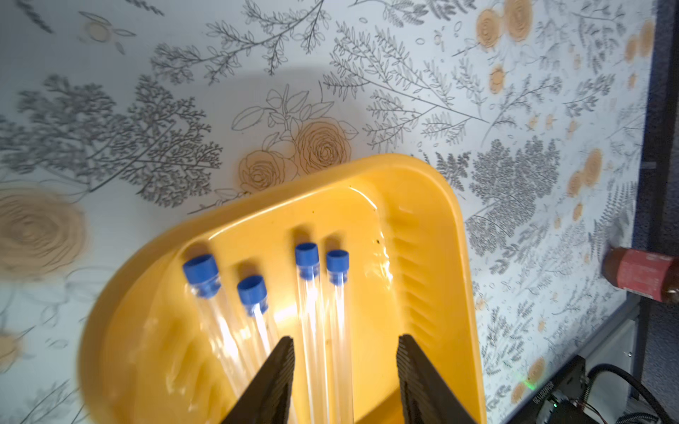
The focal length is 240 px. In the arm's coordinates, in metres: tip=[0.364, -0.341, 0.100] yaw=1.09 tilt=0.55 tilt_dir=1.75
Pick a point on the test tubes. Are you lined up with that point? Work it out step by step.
Test tubes: at (307, 294)
Spot straight below the gripper: (296, 276)
Offset right in the picture ≈ 0.008 m
Offset up in the picture ≈ -0.014 m
Picture right, in the arm's axes = (cos(yaw), sin(yaw)) = (cos(1.09), sin(1.09)) = (0.462, 0.887)
Picture up, in the arm's axes = (-sin(yaw), cos(yaw)) = (-0.887, 0.462)
Move = offset right · picture right + offset up · picture up = 0.008 · (0.462, 0.887) + (-0.014) · (-0.887, 0.462) = (0.016, 0.001) m
Target = tip + move = (0.364, -0.341) + (0.016, 0.001) = (0.380, -0.340) m
Length of the move = √(0.016² + 0.001²) = 0.016 m
Lined up (within 0.02 m)? 0.016 < 0.02, so yes
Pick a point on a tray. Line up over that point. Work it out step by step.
Tray: at (415, 264)
Spot straight below the gripper: (296, 276)
Offset right in the picture ≈ 0.079 m
Offset up in the picture ≈ 0.004 m
Picture right, in the arm's axes = (cos(yaw), sin(yaw)) = (cos(1.09), sin(1.09)) = (0.462, 0.887)
Picture up, in the arm's axes = (-sin(yaw), cos(yaw)) = (-0.887, 0.462)
Move = offset right · picture right + offset up · picture up = 0.079 · (0.462, 0.887) + 0.004 · (-0.887, 0.462) = (0.033, 0.072) m
Target = tip + move = (0.364, -0.341) + (0.033, 0.072) = (0.397, -0.269) m
Length of the move = √(0.033² + 0.072²) = 0.079 m
Lined up before the move (within 0.02 m)? 0.079 ≥ 0.02, so no
